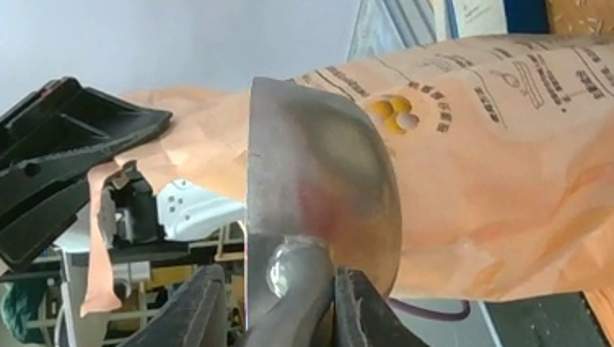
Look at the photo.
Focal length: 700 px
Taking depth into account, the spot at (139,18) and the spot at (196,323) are 76.9 centimeters apart.
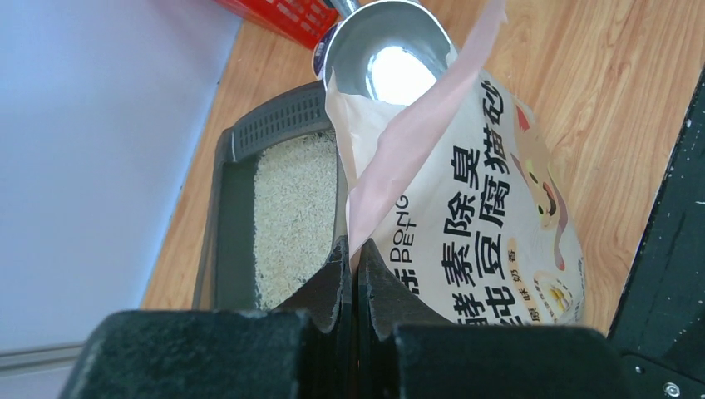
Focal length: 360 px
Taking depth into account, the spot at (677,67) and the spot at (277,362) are 43.9 centimeters apart.
